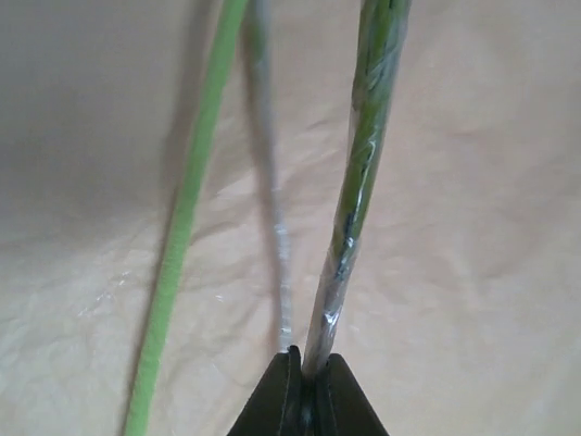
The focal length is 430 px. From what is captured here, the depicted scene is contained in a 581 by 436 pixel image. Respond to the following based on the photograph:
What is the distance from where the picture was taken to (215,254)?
0.477ft

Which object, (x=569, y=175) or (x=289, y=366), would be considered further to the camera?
(x=569, y=175)

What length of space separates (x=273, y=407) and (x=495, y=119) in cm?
16.3

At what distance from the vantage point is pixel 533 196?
0.629ft

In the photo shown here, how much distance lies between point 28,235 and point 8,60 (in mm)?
48

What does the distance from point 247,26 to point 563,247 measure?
17.6 cm

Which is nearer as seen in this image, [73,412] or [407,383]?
[73,412]

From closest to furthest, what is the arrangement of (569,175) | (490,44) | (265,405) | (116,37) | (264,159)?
(265,405) < (116,37) < (264,159) < (490,44) < (569,175)

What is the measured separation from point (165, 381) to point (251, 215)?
65mm

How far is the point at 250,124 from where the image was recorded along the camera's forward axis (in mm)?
142

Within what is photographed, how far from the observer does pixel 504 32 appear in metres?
0.174

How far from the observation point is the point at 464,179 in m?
0.178

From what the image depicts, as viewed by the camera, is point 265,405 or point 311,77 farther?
point 311,77

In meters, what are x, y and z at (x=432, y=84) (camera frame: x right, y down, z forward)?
(0.056, -0.052, 0.165)

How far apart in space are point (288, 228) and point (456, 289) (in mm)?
85

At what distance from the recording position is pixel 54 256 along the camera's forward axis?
128 mm

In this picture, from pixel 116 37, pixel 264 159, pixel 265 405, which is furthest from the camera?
pixel 264 159

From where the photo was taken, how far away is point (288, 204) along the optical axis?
151 millimetres

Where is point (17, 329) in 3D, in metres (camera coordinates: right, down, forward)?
(-0.081, 0.033, 0.128)

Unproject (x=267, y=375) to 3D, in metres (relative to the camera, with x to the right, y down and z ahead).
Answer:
(-0.004, 0.029, 0.078)

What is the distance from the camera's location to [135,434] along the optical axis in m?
0.148

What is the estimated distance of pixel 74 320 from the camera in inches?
5.24
